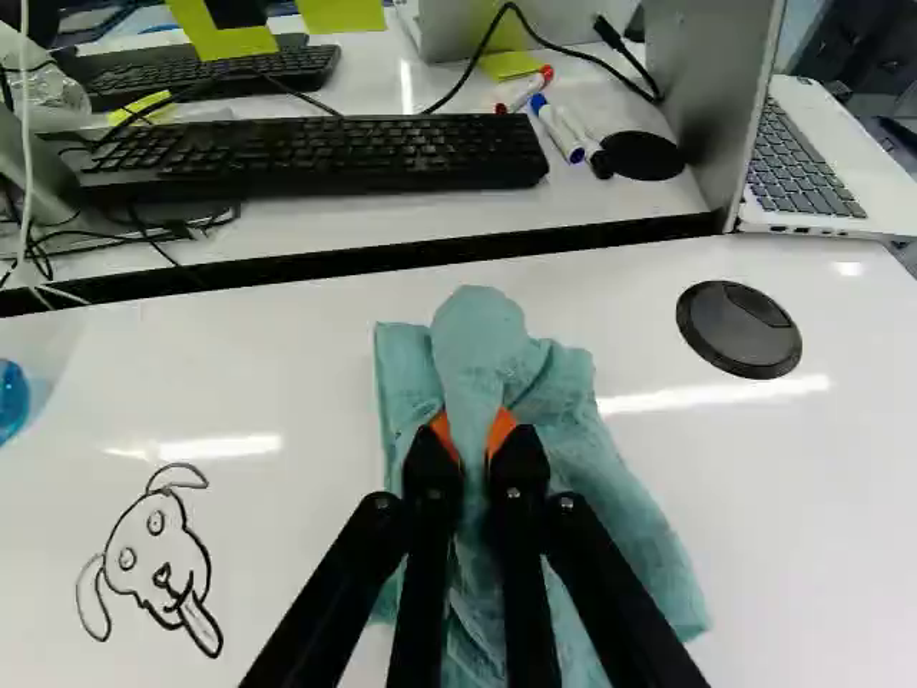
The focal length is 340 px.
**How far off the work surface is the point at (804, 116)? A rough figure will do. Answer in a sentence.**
Its height is 16 mm.

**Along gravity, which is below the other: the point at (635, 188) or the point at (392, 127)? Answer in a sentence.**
The point at (635, 188) is lower.

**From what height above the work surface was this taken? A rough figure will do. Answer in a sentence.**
It's 216 mm up.

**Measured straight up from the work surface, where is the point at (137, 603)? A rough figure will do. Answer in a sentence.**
It's 0 mm up.

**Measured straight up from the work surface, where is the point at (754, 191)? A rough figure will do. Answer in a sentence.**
Its height is 19 mm.

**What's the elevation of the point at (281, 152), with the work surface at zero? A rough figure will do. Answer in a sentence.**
Its height is 31 mm.

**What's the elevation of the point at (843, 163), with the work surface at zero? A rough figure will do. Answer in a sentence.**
Its height is 17 mm.

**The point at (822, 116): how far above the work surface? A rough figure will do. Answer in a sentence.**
It's 16 mm up.

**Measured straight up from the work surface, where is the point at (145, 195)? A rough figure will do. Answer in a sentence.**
Its height is 25 mm.

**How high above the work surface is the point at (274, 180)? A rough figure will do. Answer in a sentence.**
It's 24 mm up.

